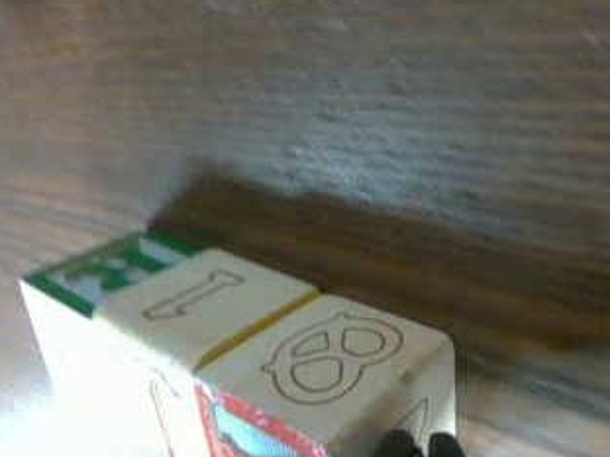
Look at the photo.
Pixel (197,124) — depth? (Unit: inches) Roughly 5.3 in from the viewpoint.
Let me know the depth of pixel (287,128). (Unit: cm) The camera is 11.5 cm from pixel (287,128).
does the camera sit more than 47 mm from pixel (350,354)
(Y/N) Y
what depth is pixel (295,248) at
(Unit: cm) I'd say 12.6 cm.
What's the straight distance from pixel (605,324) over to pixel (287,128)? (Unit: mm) That's roughly 63 mm.
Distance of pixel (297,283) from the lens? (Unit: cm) 12.5 cm.
